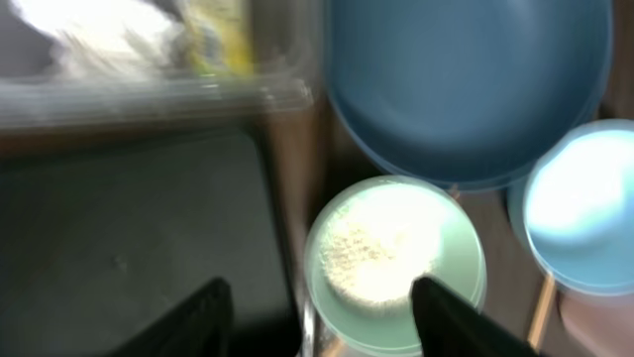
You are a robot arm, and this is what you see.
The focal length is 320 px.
How much more forward travel do the fingers need to be level with the mint-green bowl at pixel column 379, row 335 in inches? Answer in JSON.
Answer: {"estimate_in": 3.7}
How far should you strafe to line up with the mint-green bowl in inches? Answer in JSON. Use signs: + is right.
Answer: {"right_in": 1.8}
